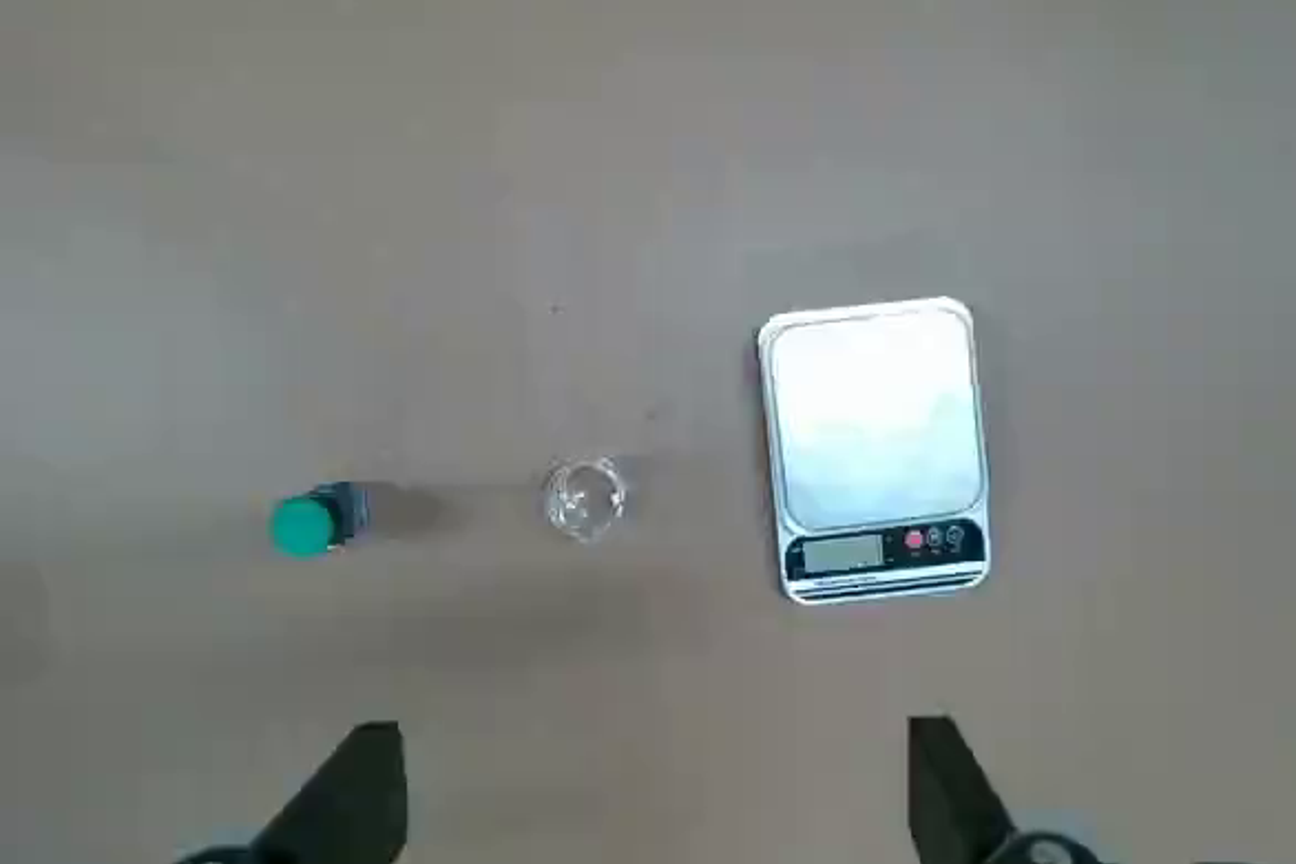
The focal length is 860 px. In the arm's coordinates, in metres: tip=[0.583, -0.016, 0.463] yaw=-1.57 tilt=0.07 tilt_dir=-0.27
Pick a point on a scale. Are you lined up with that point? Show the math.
Scale: at (868, 385)
Going straight down, the gripper lands at: (689, 469)
Error right in the image ~ 0.120 m
Error up in the image ~ 0.058 m
Image right, in the arm's axes = (cos(yaw), sin(yaw)) = (cos(-1.57), sin(-1.57)) = (0.001, -1.000)
Image up, in the arm's axes = (-sin(yaw), cos(yaw)) = (1.000, 0.001)
Move = error right * image right + error up * image up = 0.120 * (0.001, -1.000) + 0.058 * (1.000, 0.001) = (0.058, -0.120) m
Target = tip + move = (0.583, -0.016) + (0.058, -0.120) = (0.641, -0.136) m
Length of the move = sqrt(0.058**2 + (-0.120)**2) = 0.133 m
Lined up (within 0.02 m)? 0.133 >= 0.02, so no
